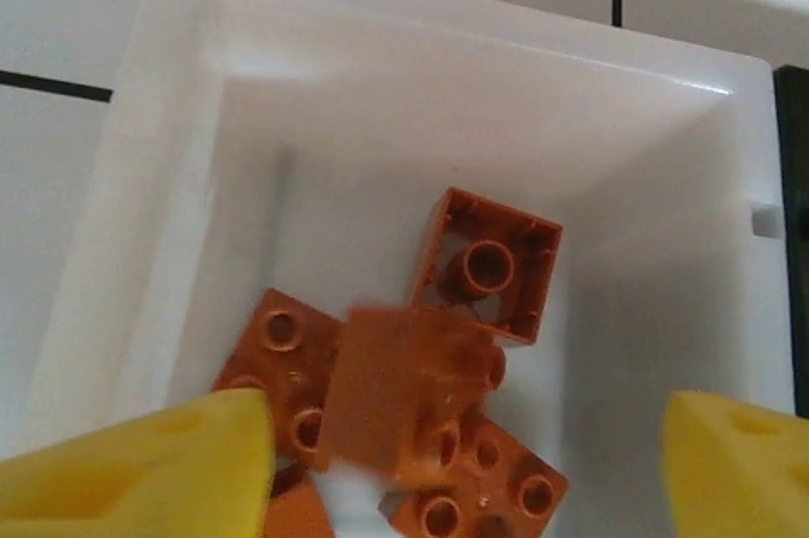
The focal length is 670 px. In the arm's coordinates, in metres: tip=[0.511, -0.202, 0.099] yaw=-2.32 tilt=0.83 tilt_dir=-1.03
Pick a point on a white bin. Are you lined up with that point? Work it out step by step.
White bin: at (300, 104)
Spot straight below the gripper: (389, 416)
Error right in the image: about -0.023 m
Error up in the image: about 0.067 m
Image right, in the arm's axes = (cos(yaw), sin(yaw)) = (cos(-2.32), sin(-2.32)) = (-0.681, -0.732)
Image up, in the arm's axes = (-sin(yaw), cos(yaw)) = (0.732, -0.681)
Move = error right * image right + error up * image up = -0.023 * (-0.681, -0.732) + 0.067 * (0.732, -0.681) = (0.065, -0.029) m
Target = tip + move = (0.511, -0.202) + (0.065, -0.029) = (0.576, -0.231) m
Length of the move = sqrt(0.065^2 + (-0.029)^2) = 0.071 m
Lined up (within 0.02 m)? 0.071 >= 0.02, so no
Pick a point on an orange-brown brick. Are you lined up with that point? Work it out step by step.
Orange-brown brick: at (413, 369)
Spot straight below the gripper: (389, 416)
Error right in the image: about 0.005 m
Error up in the image: about 0.010 m
Image right, in the arm's axes = (cos(yaw), sin(yaw)) = (cos(-2.32), sin(-2.32)) = (-0.681, -0.732)
Image up, in the arm's axes = (-sin(yaw), cos(yaw)) = (0.732, -0.681)
Move = error right * image right + error up * image up = 0.005 * (-0.681, -0.732) + 0.010 * (0.732, -0.681) = (0.004, -0.010) m
Target = tip + move = (0.511, -0.202) + (0.004, -0.010) = (0.515, -0.212) m
Length of the move = sqrt(0.004^2 + (-0.010)^2) = 0.011 m
Lined up (within 0.02 m)? 0.011 < 0.02, so yes
